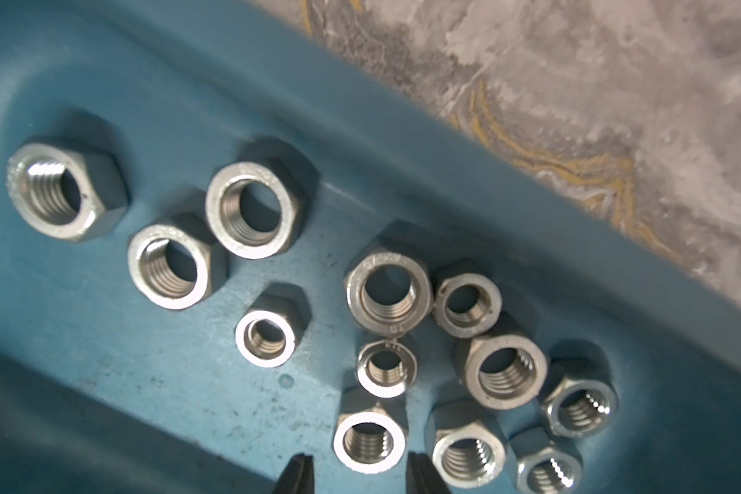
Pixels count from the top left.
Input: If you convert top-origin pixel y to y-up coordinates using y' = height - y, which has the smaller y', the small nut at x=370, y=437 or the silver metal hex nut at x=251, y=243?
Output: the small nut
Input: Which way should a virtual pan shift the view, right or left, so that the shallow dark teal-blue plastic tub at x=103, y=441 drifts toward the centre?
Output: left
